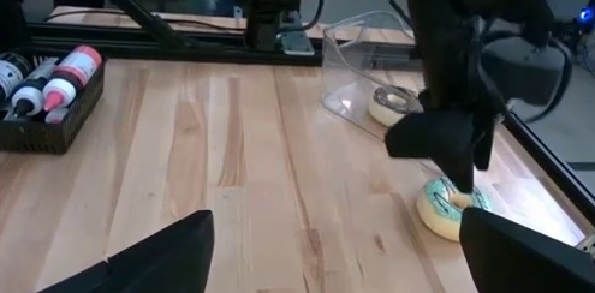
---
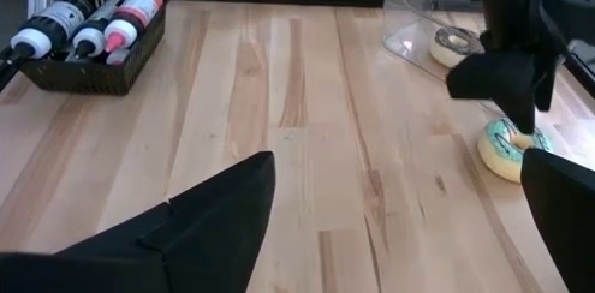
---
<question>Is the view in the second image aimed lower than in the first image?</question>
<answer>Yes</answer>
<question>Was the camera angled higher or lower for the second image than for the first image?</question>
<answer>Lower</answer>
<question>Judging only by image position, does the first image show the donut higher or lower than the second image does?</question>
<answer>Lower</answer>
